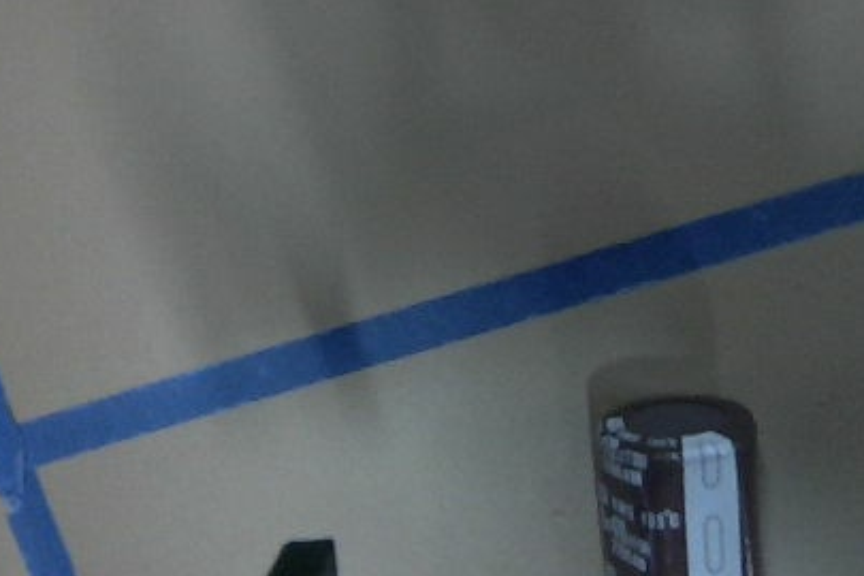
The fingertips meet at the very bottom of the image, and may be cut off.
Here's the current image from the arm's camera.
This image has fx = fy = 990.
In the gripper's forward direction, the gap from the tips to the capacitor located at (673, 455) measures 1 in.
